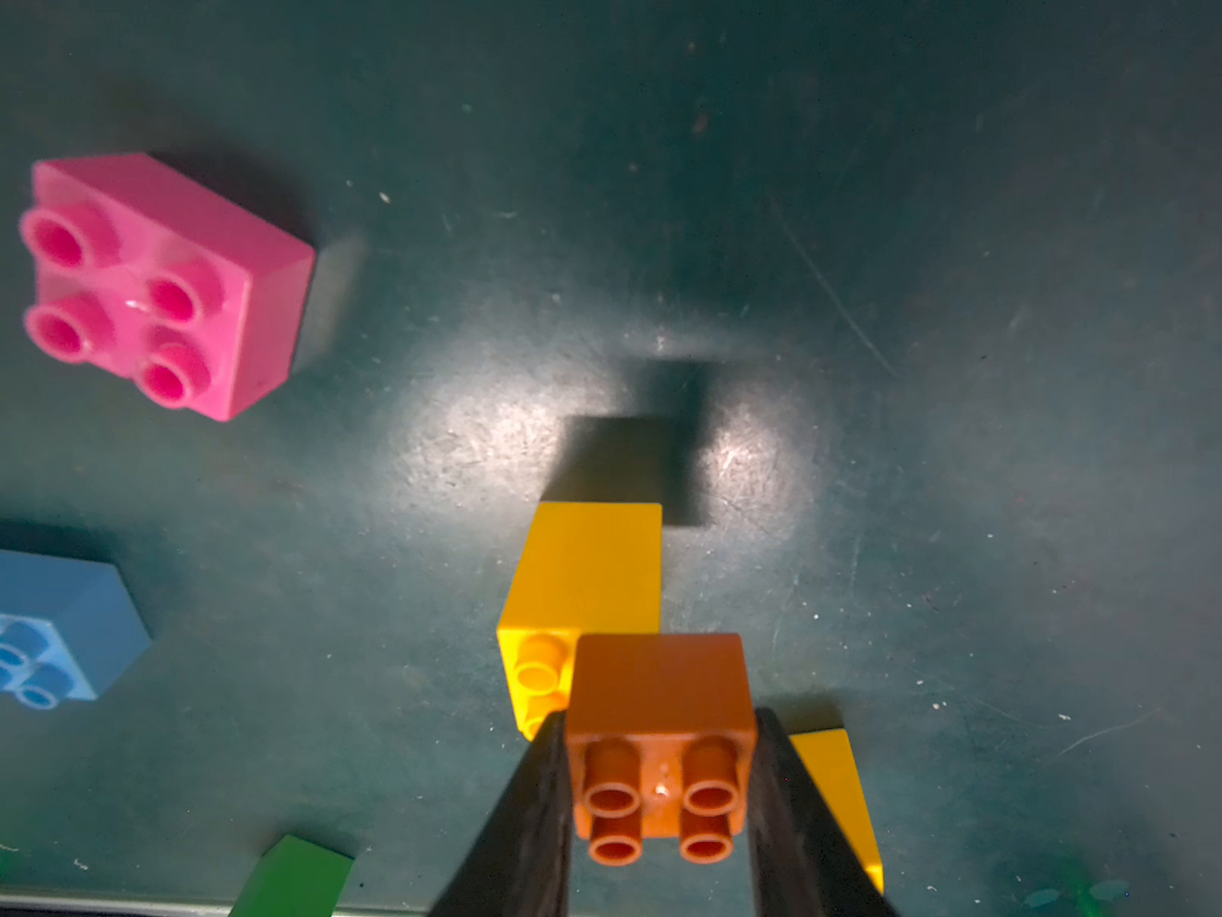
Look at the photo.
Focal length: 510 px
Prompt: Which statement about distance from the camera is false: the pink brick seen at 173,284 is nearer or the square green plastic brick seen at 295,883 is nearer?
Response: the square green plastic brick is nearer

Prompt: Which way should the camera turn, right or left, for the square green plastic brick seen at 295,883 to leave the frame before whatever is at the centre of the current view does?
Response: right

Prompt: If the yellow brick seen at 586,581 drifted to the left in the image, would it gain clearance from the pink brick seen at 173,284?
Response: no

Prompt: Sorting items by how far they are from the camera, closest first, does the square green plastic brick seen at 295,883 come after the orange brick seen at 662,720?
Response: yes

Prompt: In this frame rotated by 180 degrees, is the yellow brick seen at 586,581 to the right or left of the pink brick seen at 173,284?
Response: left

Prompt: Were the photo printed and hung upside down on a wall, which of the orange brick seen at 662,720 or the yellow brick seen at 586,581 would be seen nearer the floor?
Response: the yellow brick

